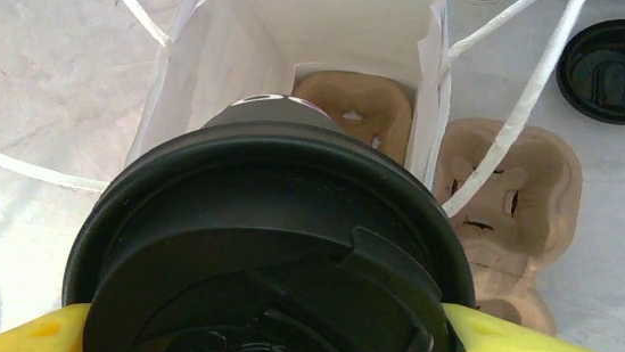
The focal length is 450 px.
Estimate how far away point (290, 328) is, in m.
0.075
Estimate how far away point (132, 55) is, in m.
0.521
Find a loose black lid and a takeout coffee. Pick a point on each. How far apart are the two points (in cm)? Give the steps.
Loose black lid: pixel (594, 72), depth ≈ 37.4 cm
Takeout coffee: pixel (269, 265), depth ≈ 7.1 cm
Gap in the image plane ≈ 29.8 cm
Depth gap = 37.4 − 7.1 = 30.3 cm
Straight-line distance = √(gap in the image plane² + depth gap²) = √(29.8² + 30.3²) = 42.5 cm
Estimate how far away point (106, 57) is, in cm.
53.1
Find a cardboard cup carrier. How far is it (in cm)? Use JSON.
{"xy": [354, 112], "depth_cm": 42.3}
